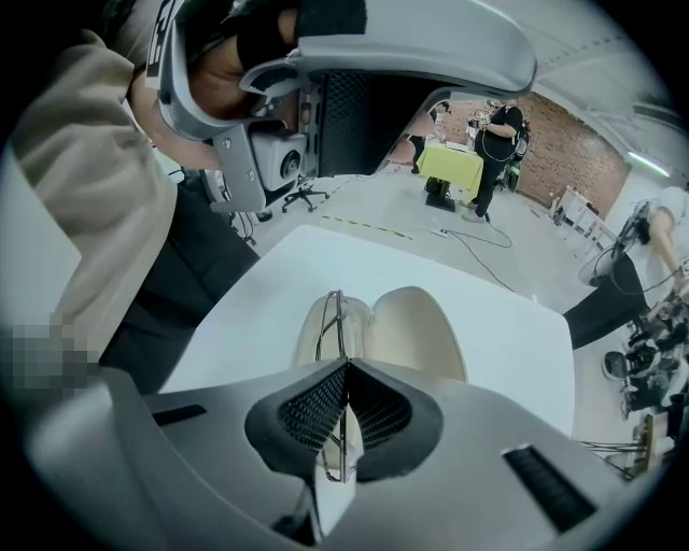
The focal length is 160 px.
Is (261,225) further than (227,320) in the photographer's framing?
Yes

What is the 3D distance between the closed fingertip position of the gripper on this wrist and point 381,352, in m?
0.080

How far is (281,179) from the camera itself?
0.085m

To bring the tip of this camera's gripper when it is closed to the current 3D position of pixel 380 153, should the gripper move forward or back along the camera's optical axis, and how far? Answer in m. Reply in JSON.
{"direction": "back", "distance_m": 0.020}

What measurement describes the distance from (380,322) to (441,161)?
2.029 m

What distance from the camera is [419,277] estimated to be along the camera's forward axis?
247 mm

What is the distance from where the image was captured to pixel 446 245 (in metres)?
1.454

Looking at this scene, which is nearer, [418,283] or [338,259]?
[418,283]

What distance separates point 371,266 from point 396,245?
1.323m

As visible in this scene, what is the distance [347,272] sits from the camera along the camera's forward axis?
0.851 ft

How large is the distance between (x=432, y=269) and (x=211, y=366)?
0.372 m

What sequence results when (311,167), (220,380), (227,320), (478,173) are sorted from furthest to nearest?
(478,173)
(227,320)
(220,380)
(311,167)

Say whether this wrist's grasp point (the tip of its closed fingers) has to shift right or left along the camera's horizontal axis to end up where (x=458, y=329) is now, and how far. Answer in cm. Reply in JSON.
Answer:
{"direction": "right", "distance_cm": 15.5}

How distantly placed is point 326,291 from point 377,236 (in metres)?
1.452

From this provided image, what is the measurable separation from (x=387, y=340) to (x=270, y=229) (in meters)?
1.994

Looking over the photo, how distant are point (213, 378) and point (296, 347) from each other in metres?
0.132

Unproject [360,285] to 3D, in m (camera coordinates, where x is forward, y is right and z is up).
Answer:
(0.242, 0.018, -0.010)

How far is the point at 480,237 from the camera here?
1.526 m

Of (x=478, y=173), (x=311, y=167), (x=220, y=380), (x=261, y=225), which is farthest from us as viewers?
(x=261, y=225)

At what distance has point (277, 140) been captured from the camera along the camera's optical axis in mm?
68

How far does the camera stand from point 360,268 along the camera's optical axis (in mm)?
263

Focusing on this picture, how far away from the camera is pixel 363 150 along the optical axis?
0.291 ft

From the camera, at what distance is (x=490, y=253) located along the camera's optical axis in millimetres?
1368

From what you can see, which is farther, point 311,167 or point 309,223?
point 309,223

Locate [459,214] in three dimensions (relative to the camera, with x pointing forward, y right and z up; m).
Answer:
(1.808, 1.456, 0.852)

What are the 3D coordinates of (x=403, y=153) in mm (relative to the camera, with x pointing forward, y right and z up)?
(88, 36, 83)

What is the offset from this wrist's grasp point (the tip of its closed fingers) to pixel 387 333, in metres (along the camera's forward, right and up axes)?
(0.070, 0.051, -0.008)
